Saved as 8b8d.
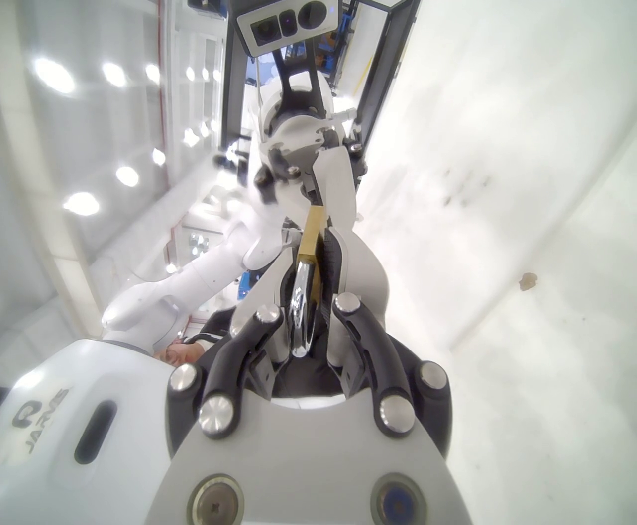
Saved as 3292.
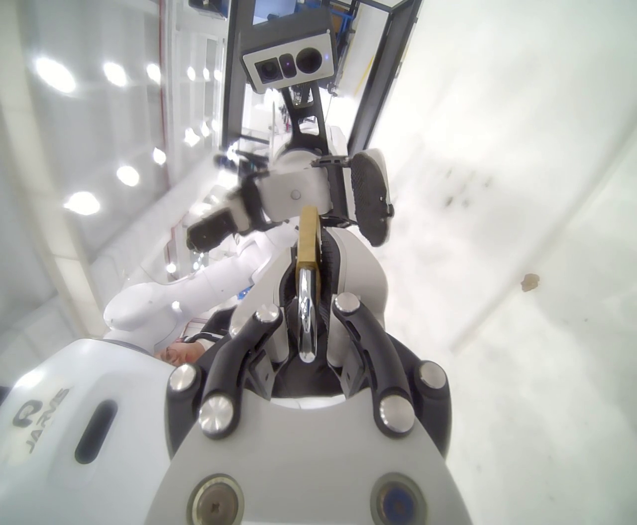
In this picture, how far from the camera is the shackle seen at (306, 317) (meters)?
0.09 m
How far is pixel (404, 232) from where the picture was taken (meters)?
0.34 m
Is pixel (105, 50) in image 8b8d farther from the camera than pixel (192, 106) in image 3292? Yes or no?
No
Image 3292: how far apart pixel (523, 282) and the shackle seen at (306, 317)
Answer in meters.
0.17 m
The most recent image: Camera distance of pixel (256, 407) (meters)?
0.06 m
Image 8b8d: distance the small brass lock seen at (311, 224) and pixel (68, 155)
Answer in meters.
4.58 m
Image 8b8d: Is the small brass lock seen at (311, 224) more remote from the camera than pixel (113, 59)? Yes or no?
No
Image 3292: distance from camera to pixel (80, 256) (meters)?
3.39 m
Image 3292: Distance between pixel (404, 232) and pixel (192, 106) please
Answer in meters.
5.70 m
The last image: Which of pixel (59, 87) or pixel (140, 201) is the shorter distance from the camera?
Pixel (59, 87)
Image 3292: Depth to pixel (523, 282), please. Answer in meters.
0.16 m
